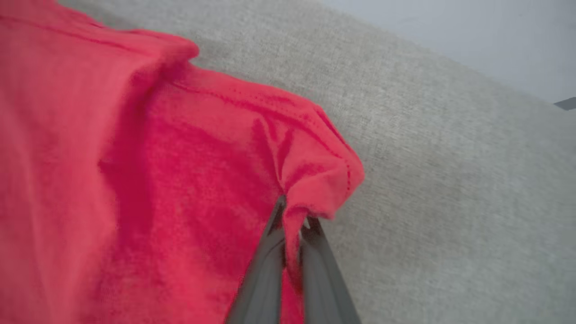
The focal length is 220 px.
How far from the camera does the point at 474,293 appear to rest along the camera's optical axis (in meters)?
0.146

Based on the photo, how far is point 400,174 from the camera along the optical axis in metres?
0.153

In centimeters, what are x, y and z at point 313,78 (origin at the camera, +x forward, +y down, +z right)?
(15.9, -5.9, 2.0)

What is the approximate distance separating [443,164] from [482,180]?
33 millimetres

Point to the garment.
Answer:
[135,180]

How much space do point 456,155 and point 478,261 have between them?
0.076 meters

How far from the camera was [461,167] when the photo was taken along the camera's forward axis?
6.22 inches

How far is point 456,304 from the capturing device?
5.64 inches

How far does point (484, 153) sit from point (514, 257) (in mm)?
78

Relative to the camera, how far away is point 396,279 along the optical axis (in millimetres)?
142

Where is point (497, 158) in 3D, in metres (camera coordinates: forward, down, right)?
(0.162, -0.002, 0.160)

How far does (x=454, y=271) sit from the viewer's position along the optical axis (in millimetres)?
146

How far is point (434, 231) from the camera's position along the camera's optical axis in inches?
5.87

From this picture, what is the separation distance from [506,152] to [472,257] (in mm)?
85

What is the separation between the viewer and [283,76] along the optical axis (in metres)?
0.156
